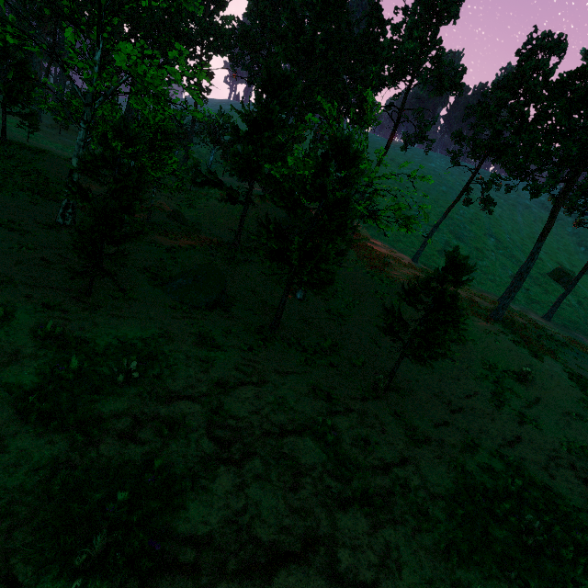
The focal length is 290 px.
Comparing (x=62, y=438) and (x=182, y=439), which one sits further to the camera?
(x=182, y=439)

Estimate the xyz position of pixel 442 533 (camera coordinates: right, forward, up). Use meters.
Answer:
(3.39, 6.71, -5.47)

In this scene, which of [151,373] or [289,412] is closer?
[151,373]

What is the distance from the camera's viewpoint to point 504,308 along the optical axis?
21.0m

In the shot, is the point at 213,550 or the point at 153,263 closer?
the point at 213,550

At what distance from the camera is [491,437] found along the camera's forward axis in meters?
11.5

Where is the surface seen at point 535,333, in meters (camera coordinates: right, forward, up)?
(18.41, 22.44, -2.98)

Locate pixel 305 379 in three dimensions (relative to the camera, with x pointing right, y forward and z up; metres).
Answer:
(0.42, 10.70, -3.13)

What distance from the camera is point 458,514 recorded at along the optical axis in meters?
7.29

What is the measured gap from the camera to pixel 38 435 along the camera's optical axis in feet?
18.2

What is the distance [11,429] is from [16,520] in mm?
1821

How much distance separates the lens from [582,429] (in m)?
12.9

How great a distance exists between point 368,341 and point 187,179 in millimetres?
16966

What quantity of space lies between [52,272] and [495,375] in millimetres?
21552

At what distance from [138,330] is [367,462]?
8.15 meters

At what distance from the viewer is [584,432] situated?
41.9ft

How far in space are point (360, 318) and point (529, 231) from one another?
75.5 meters

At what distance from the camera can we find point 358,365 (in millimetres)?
13180

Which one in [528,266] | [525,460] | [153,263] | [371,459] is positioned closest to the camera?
[371,459]

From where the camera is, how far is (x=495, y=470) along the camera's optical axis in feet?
31.8

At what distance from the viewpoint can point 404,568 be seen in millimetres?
5680

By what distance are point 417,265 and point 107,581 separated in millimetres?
34329

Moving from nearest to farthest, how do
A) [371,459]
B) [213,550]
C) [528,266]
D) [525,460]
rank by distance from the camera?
[213,550] < [371,459] < [525,460] < [528,266]
